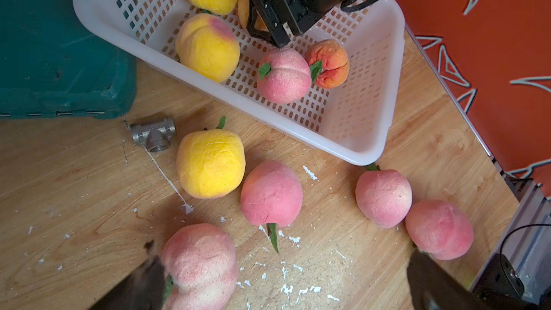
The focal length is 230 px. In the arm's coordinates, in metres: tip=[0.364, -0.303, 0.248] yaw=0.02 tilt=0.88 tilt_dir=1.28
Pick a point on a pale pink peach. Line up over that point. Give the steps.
Pale pink peach: pixel (200, 271)
Going straight down, the gripper lands at: (223, 243)
Error right in the picture ≈ -0.021 m
Error up in the picture ≈ -0.023 m
Picture right, in the arm's axes = (cos(yaw), sin(yaw)) = (cos(0.02), sin(0.02)) = (1.000, 0.020)
Picture up, in the arm's axes = (-sin(yaw), cos(yaw)) = (-0.020, 1.000)
Move = error right · picture right + error up · picture up = -0.021 · (1.000, 0.020) + (-0.023) · (-0.020, 1.000) = (-0.021, -0.023) m
New position = tip + move = (0.364, -0.303) + (-0.021, -0.023) = (0.343, -0.326) m
Distance to move = √((-0.021)² + (-0.023)²) = 0.031 m
Already lined up (within 0.02 m)? 0.031 ≥ 0.02, so no
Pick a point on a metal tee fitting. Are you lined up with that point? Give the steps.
Metal tee fitting: pixel (154, 136)
Going straight down, the gripper lands at: (223, 243)
Error right in the picture ≈ -0.087 m
Error up in the picture ≈ 0.112 m
Picture right, in the arm's axes = (cos(yaw), sin(yaw)) = (cos(0.02), sin(0.02)) = (1.000, 0.020)
Picture up, in the arm's axes = (-sin(yaw), cos(yaw)) = (-0.020, 1.000)
Move = error right · picture right + error up · picture up = -0.087 · (1.000, 0.020) + 0.112 · (-0.020, 1.000) = (-0.089, 0.110) m
New position = tip + move = (0.364, -0.303) + (-0.089, 0.110) = (0.275, -0.193) m
Distance to move = √((-0.089)² + 0.110²) = 0.141 m
Lined up (within 0.02 m)? 0.141 ≥ 0.02, so no
